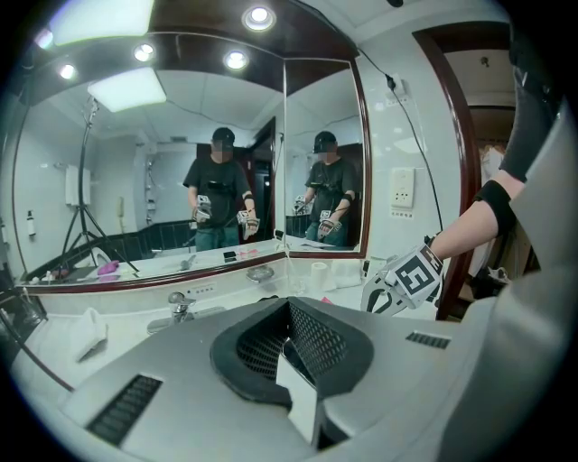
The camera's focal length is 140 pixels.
> please estimate depth for the surface at (317, 290)
approximately 525 millimeters
> Which sits further from the lens, the surface at (279, 259) or the surface at (160, 209)?
the surface at (160, 209)
> Which of the surface at (368, 309) or the surface at (269, 348) is the shorter distance from the camera?
the surface at (269, 348)
> Measured from the camera, is the surface at (210, 253) farther than the surface at (181, 212)?
no
